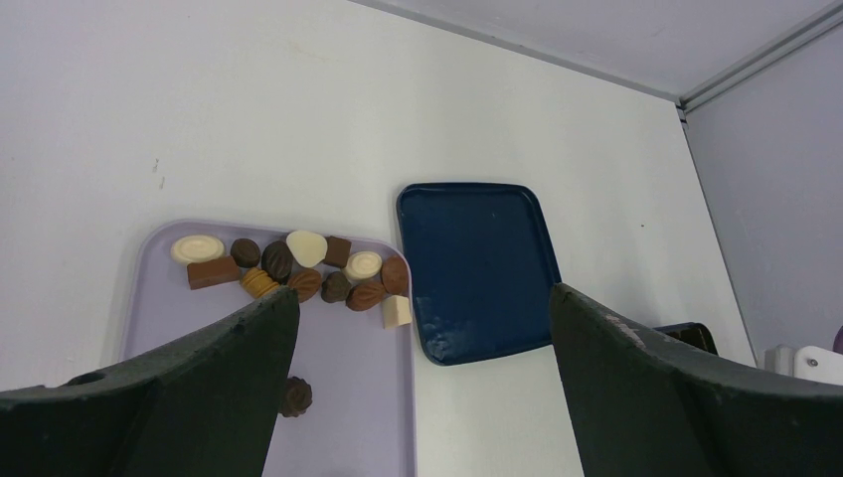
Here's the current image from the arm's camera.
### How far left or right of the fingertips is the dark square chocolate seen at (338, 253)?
7.5 centimeters to the left.

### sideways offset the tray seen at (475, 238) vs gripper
My estimate is 5.5 centimeters to the right.

